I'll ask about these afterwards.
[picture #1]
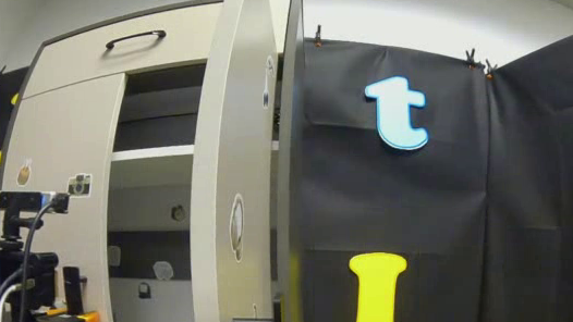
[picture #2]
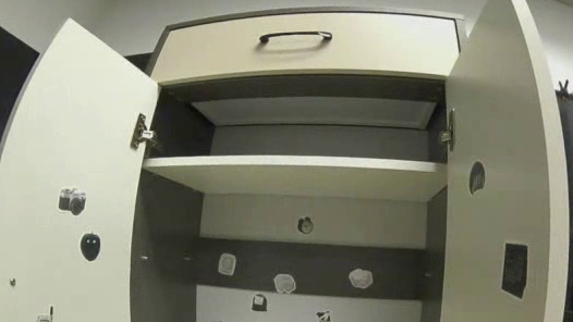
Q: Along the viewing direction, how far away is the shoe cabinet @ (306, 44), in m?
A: Approx. 0.492 meters.
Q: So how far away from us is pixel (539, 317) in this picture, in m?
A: Approx. 0.121 meters.
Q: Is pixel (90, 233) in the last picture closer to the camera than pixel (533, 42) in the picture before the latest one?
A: Yes.
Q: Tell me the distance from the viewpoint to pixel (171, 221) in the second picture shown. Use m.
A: Approx. 0.589 meters.
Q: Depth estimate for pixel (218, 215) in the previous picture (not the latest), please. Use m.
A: Approx. 0.181 meters.
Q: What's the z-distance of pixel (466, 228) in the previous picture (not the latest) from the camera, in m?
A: Approx. 0.754 meters.
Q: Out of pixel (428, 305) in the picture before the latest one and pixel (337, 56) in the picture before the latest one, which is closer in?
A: Pixel (428, 305) in the picture before the latest one.
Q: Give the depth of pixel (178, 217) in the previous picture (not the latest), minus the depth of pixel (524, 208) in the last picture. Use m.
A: 0.493 meters.
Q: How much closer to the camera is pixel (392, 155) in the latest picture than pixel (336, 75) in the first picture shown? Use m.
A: 0.207 meters.
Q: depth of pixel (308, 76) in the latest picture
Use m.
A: Approx. 0.492 meters.
